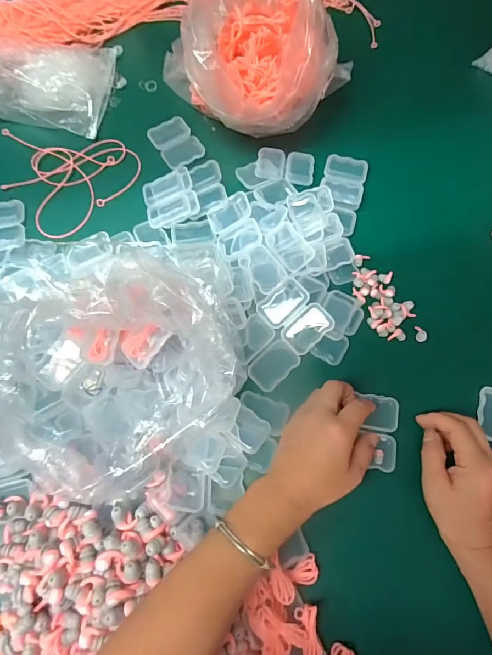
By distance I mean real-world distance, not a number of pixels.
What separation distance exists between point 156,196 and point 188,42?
187mm

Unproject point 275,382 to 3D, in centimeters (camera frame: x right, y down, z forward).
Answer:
(3.2, 6.0, 43.7)

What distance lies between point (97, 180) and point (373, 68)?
437 millimetres

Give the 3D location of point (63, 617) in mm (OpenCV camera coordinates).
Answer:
(-156, 249, 339)

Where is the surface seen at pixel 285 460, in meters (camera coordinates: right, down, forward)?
(0.036, 0.120, 0.358)

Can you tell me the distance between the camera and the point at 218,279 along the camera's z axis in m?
0.43

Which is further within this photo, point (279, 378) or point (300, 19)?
point (300, 19)

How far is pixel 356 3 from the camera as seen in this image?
2.102 feet

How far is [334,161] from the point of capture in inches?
20.96

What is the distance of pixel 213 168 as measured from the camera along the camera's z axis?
0.51m

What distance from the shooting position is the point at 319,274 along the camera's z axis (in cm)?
46.1

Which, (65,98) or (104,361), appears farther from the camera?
(65,98)

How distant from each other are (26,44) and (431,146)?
58.3cm

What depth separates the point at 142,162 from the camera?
0.54 metres

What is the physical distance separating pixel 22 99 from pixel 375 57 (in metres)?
0.52

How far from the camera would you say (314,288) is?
0.47 meters

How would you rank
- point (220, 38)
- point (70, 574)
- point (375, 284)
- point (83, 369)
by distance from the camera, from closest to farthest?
point (70, 574)
point (83, 369)
point (375, 284)
point (220, 38)

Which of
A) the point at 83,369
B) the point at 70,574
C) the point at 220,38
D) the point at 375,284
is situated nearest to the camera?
the point at 70,574

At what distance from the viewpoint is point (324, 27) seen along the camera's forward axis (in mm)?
519

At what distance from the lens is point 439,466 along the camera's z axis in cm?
37.1

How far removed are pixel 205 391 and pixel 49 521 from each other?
7.28 inches

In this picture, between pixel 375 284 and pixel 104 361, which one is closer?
pixel 104 361

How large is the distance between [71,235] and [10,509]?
318 mm
